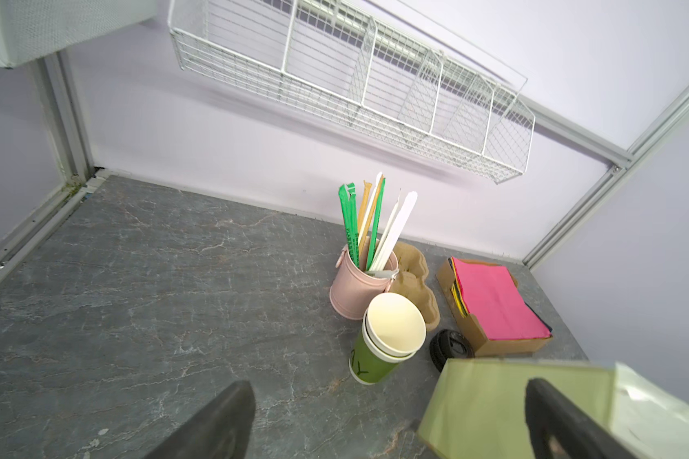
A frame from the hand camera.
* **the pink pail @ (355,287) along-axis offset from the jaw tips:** 31.9 centimeters
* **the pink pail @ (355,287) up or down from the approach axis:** Down
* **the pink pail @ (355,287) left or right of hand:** Left
